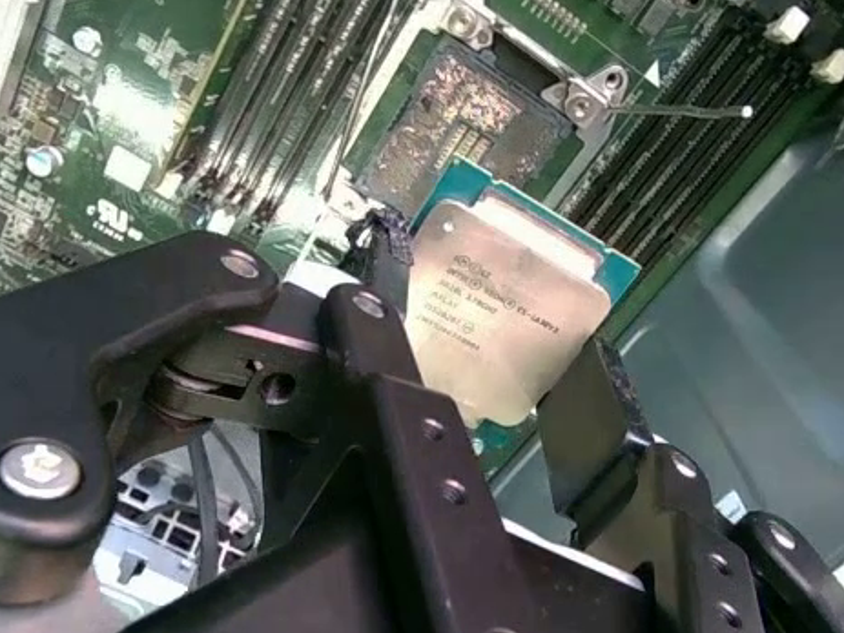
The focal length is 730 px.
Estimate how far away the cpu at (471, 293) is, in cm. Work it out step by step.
Actual span: about 4.1 cm
Edges: (412, 257), (574, 356)
Span in pixels = sqrt((574 - 412)^2 + (356 - 257)^2) = 190 px
Depth = focal length * actual span / span in pixels = 730 * 4.1 / 190 = 15.8 cm
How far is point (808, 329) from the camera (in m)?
0.197
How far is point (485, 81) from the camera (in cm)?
23.3
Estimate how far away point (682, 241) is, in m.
0.261
